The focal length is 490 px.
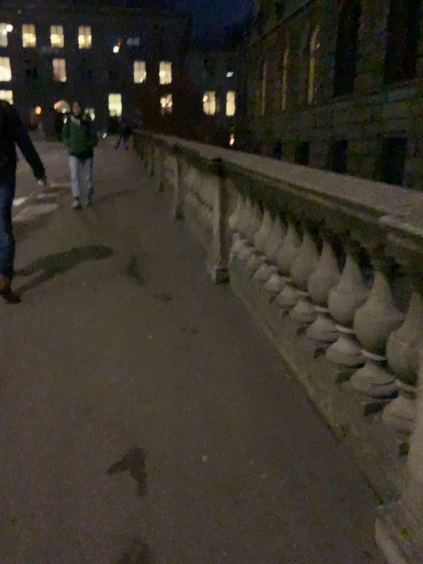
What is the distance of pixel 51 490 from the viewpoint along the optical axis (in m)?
1.90

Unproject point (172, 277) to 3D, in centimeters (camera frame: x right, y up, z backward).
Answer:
(-35, 4, -442)

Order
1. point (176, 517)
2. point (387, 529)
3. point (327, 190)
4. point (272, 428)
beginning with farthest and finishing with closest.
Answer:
point (272, 428), point (327, 190), point (176, 517), point (387, 529)

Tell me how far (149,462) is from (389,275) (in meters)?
1.21

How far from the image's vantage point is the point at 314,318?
2559 mm

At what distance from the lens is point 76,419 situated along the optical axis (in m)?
2.35

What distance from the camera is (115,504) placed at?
182 cm

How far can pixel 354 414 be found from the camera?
6.52 feet

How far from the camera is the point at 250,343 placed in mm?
3059

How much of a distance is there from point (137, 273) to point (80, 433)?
251cm

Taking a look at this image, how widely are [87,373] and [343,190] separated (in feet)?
5.76

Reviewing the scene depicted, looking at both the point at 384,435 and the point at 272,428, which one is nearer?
the point at 384,435

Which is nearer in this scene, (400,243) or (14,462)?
(400,243)

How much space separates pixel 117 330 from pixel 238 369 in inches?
39.4

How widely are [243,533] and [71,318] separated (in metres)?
2.29

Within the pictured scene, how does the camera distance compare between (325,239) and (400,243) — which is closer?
(400,243)

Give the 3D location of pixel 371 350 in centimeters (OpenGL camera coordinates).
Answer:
(62, -27, -190)

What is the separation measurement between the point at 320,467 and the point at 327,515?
0.25m

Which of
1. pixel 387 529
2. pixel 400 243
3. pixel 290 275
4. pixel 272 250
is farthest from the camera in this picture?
pixel 272 250

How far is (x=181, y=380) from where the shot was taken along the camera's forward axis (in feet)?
8.78

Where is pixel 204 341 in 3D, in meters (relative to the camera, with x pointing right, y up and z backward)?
(-0.05, -0.38, -3.12)

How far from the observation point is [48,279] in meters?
4.53

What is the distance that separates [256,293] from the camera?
11.2 ft
